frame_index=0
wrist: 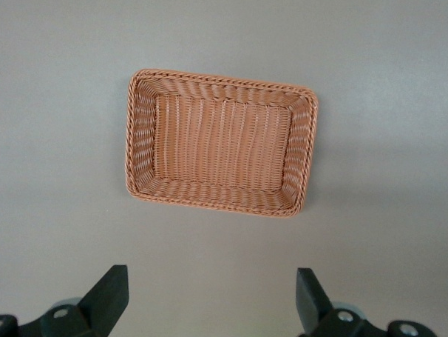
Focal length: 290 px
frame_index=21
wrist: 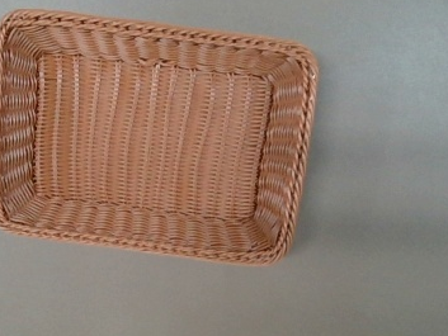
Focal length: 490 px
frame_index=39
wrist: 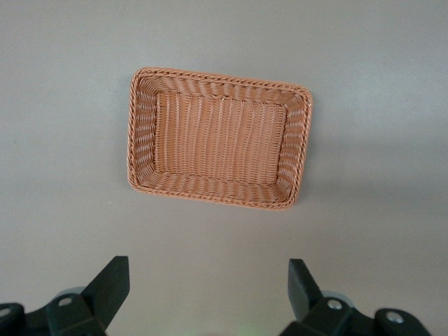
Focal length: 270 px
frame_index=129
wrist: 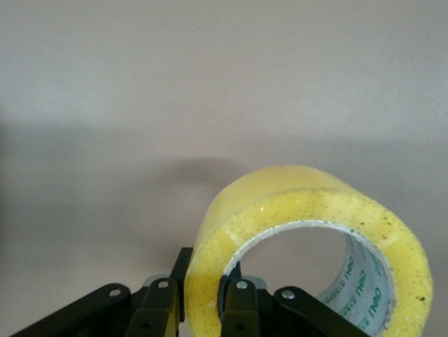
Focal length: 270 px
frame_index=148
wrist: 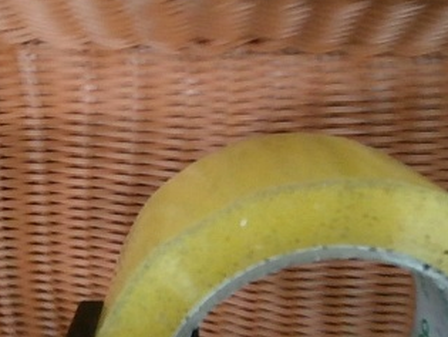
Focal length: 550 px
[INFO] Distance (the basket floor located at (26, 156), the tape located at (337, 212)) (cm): 19
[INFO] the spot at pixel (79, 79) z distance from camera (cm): 25
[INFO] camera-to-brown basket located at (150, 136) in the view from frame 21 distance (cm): 58
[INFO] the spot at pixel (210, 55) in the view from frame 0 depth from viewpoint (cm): 57
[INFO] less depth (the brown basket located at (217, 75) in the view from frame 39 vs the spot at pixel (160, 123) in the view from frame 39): brown basket located at (217, 75) in the view from frame 39
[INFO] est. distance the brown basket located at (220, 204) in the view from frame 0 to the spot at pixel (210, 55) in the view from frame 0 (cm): 29
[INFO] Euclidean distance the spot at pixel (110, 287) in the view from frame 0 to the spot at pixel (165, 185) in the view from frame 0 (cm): 47
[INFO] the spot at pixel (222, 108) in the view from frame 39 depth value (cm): 57
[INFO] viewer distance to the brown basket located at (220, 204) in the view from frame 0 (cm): 55
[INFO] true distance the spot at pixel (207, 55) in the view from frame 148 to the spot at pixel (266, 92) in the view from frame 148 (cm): 3
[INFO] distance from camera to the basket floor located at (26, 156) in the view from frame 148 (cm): 26
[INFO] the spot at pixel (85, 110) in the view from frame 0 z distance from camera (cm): 60
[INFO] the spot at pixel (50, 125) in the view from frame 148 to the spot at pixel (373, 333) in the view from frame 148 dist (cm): 20
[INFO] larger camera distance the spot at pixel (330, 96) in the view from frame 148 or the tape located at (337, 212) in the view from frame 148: spot at pixel (330, 96) in the view from frame 148
